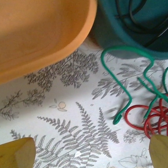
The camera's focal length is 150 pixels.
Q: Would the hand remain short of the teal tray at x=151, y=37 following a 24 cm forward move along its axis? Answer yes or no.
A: No
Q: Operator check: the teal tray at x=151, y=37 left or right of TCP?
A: Right
